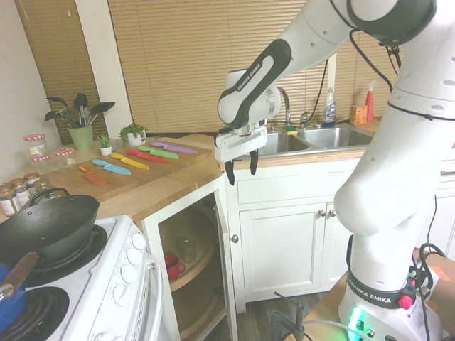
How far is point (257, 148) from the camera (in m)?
0.91
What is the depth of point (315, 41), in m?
0.53
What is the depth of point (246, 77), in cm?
62.2
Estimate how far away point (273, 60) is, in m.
0.56
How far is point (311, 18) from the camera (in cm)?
50.8
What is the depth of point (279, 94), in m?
0.73
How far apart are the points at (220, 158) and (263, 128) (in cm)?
17.6
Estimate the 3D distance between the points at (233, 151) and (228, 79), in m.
0.21
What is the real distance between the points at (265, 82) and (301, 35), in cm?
11.1
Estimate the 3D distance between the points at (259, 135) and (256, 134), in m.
0.02
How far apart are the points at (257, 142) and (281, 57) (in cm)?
37.5
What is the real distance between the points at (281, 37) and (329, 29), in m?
0.10
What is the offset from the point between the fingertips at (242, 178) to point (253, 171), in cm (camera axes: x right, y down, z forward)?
3.7, -2.4, 0.8
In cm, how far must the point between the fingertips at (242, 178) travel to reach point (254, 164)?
6.1
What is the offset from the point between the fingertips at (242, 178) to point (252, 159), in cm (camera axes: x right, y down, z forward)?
3.3, -6.4, -1.0
